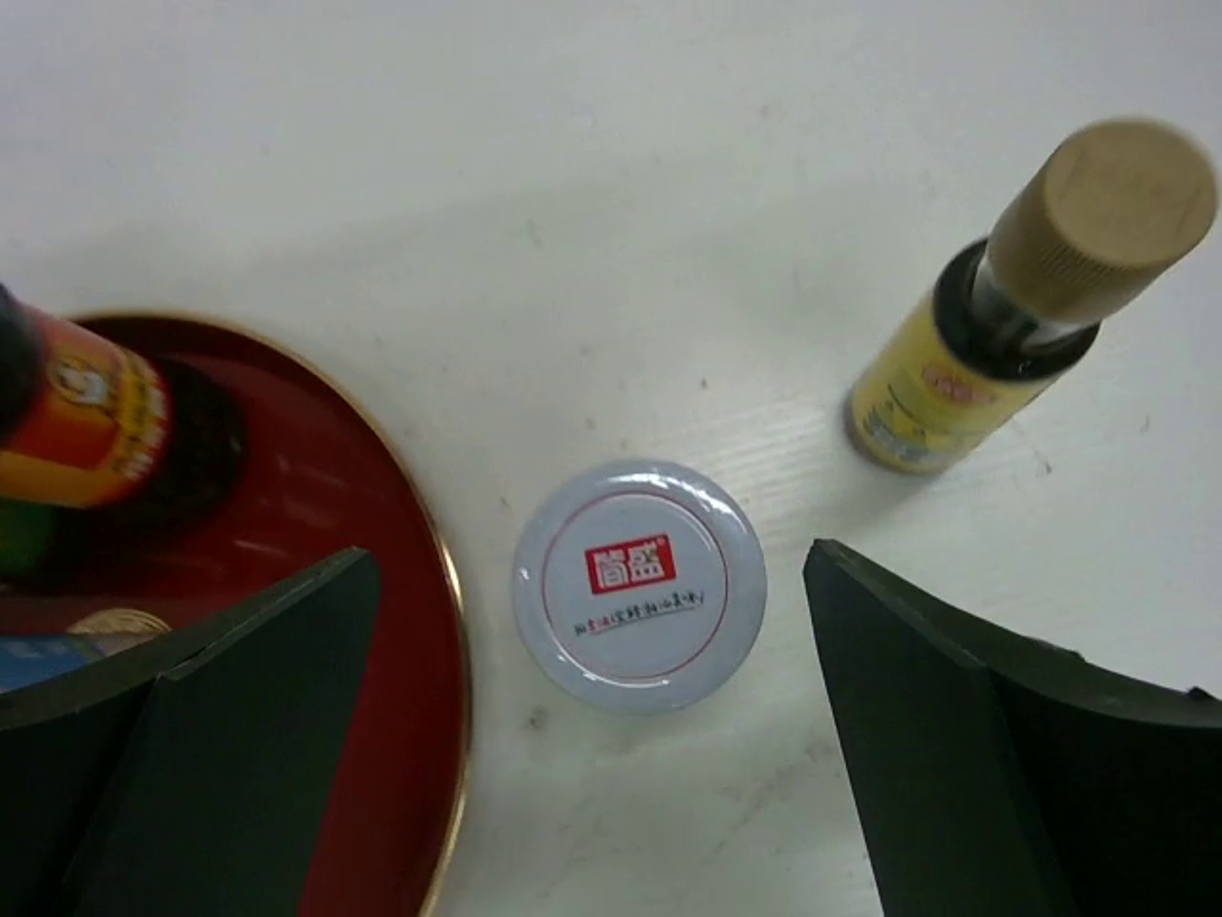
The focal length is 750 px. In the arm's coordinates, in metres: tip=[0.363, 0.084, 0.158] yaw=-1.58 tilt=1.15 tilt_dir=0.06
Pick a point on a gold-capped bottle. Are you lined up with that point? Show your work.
Gold-capped bottle: pixel (1121, 199)
Going straight down, the gripper lands at: (661, 613)
Error right in the image: about 0.097 m
Error up in the image: about 0.053 m
Image right, in the arm's axes = (cos(yaw), sin(yaw)) = (cos(-1.58), sin(-1.58)) = (-0.009, -1.000)
Image up, in the arm's axes = (-sin(yaw), cos(yaw)) = (1.000, -0.009)
Move = error right * image right + error up * image up = 0.097 * (-0.009, -1.000) + 0.053 * (1.000, -0.009) = (0.052, -0.097) m
Goal = tip + move = (0.363, 0.084) + (0.052, -0.097) = (0.415, -0.013) m
Distance to move = sqrt(0.052^2 + (-0.097)^2) = 0.110 m
Lined up (within 0.02 m)? 0.110 >= 0.02, so no
